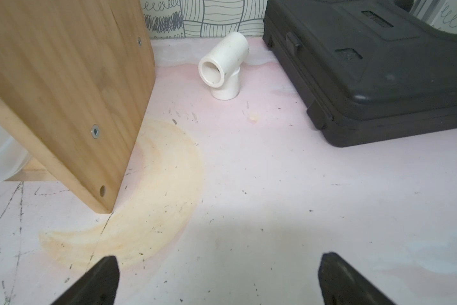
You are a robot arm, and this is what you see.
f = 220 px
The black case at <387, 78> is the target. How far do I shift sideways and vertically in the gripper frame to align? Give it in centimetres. Right: 14.1 cm; up: 5.3 cm
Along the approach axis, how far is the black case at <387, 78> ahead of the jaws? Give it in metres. About 0.121 m
